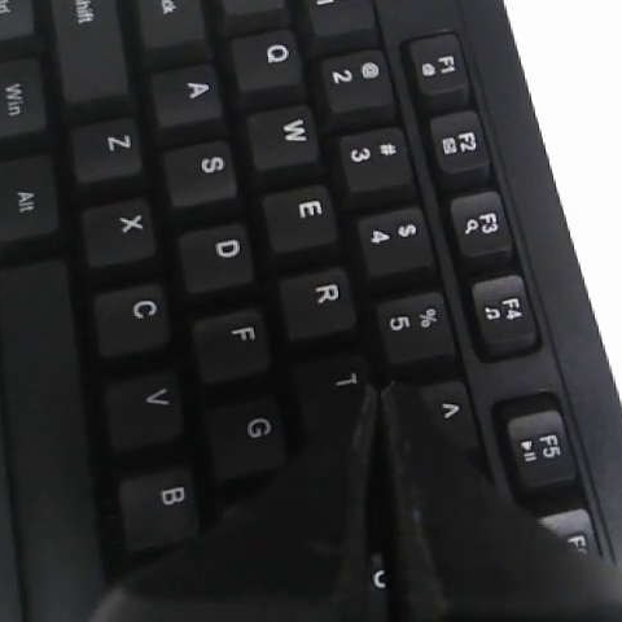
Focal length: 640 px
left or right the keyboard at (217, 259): Left
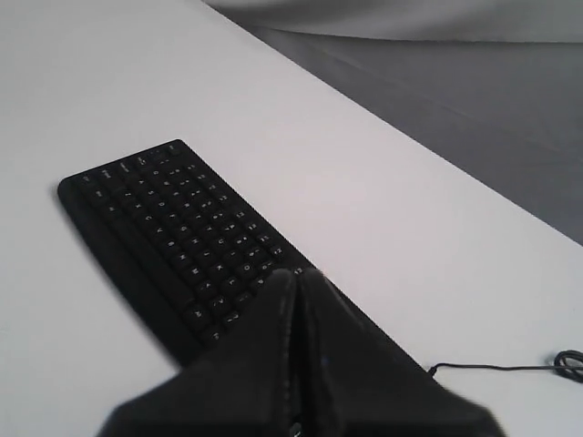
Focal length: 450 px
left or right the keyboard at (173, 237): Left
